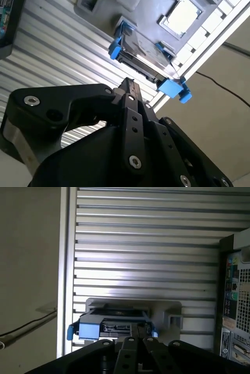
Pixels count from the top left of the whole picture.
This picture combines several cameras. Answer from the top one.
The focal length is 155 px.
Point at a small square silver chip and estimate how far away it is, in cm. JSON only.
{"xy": [181, 16], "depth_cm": 27.6}
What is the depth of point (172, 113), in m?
1.487
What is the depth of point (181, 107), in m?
1.444
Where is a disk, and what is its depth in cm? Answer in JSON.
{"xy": [144, 54], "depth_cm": 19.6}
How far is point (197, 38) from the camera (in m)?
0.312
